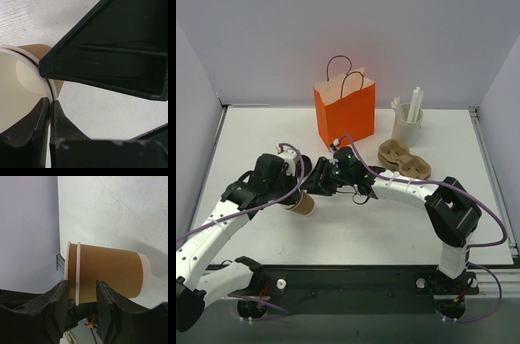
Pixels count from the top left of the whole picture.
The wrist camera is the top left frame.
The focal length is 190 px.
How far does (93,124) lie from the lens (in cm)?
33.5

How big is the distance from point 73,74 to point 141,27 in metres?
0.05

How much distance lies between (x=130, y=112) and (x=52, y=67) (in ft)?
0.86

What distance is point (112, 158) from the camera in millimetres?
32

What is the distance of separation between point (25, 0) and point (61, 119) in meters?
0.22

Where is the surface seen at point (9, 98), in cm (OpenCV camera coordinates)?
(-7.9, 1.5, 19.1)

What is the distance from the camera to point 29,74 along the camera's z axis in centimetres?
20.6

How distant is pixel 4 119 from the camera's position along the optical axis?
175 mm

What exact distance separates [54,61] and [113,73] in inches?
1.51

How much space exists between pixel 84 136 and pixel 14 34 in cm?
22.8

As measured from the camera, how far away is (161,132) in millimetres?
394

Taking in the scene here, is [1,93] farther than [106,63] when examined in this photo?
Yes

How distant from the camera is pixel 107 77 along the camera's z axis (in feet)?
0.38

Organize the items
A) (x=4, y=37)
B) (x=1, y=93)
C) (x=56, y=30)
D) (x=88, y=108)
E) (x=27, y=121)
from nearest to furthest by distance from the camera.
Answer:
(x=27, y=121), (x=1, y=93), (x=4, y=37), (x=56, y=30), (x=88, y=108)

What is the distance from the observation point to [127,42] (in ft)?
0.35

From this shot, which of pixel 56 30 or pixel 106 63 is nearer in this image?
pixel 106 63

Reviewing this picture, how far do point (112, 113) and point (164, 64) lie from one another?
255 millimetres

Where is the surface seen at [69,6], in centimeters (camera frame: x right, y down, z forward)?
(-2.2, -11.7, 28.1)

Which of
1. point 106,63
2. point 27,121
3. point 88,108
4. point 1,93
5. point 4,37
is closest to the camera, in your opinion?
point 27,121

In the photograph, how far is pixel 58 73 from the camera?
4.87 inches

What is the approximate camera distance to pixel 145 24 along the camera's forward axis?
10.0cm

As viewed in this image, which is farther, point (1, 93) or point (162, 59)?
point (1, 93)

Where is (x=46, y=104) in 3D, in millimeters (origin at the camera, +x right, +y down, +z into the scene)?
(-26, 14, 124)
